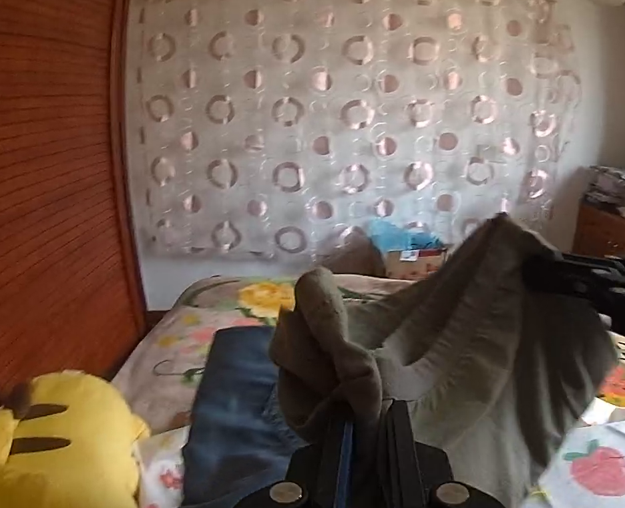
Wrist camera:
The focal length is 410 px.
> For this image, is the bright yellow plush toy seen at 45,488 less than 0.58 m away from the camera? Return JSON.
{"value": true}
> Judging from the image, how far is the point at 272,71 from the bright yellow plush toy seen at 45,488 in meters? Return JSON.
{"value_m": 1.79}
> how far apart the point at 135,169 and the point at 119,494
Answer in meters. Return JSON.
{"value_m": 1.77}
